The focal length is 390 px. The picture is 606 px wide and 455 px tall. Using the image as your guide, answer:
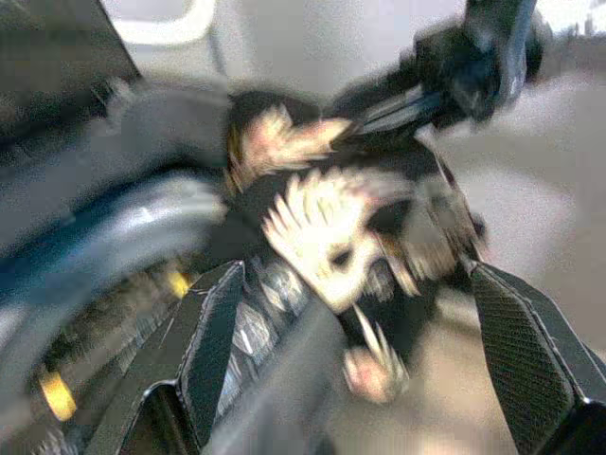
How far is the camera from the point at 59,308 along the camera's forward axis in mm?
484

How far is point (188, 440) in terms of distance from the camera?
0.071m

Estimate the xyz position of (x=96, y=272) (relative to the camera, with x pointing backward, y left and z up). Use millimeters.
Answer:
(-512, 280, -63)

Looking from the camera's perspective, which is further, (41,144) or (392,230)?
(41,144)

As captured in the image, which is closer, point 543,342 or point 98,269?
point 543,342

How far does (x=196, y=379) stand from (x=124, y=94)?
47.4cm

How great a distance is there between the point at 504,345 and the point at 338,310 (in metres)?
0.150

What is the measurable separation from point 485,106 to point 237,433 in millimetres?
239

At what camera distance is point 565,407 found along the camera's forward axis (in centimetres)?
6.5

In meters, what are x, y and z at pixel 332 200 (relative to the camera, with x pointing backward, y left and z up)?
(-0.276, -0.020, 0.018)

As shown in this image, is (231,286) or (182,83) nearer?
(231,286)

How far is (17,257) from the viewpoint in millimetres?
427

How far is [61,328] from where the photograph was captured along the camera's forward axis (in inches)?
19.49

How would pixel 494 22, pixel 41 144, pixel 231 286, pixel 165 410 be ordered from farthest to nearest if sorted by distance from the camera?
pixel 41 144, pixel 494 22, pixel 231 286, pixel 165 410

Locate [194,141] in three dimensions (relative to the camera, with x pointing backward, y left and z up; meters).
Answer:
(-0.467, 0.134, 0.102)

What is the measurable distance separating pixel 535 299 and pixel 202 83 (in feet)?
1.451

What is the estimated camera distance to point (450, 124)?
0.926 feet

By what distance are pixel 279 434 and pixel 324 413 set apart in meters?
0.049

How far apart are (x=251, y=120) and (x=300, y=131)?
6.8cm

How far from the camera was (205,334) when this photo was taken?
0.261 ft

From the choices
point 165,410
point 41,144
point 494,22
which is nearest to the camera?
point 165,410

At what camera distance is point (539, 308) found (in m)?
0.083

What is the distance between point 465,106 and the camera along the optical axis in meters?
0.250
